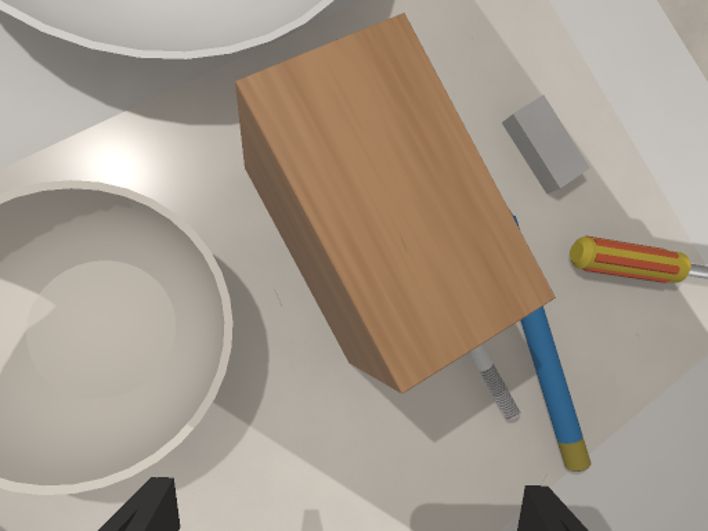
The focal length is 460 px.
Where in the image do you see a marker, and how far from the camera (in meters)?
(555, 390), 0.218 meters

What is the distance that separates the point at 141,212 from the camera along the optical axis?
0.174 m

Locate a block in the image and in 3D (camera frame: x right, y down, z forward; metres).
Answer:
(386, 203), at (0.010, -0.018, 0.135)

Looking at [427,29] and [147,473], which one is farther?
[427,29]

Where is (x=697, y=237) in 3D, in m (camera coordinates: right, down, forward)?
(0.194, -0.016, 0.258)

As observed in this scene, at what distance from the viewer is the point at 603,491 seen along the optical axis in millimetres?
231

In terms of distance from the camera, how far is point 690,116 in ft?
0.870

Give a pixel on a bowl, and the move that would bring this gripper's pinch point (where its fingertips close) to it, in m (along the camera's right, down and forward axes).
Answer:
[101,335], offset (-0.103, -0.024, 0.089)

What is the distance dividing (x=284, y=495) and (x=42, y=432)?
0.098 metres

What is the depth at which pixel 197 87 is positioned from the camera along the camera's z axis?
8.24 inches

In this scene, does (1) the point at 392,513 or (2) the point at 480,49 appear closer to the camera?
(1) the point at 392,513

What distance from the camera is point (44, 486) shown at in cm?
15.1

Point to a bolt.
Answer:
(494, 382)

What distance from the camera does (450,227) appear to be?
0.139m

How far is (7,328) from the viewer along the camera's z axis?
7.01 inches

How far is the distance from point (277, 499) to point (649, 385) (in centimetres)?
19.8

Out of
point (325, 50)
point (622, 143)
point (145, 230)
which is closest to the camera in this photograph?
point (325, 50)

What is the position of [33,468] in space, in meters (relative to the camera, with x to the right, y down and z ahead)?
(-0.111, 0.070, 0.158)

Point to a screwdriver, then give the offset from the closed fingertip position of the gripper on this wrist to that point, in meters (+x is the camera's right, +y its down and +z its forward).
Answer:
[632, 260], offset (0.139, -0.055, 0.127)

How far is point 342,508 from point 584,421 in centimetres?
12.9

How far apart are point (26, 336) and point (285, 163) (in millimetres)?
135

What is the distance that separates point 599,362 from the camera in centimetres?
23.7
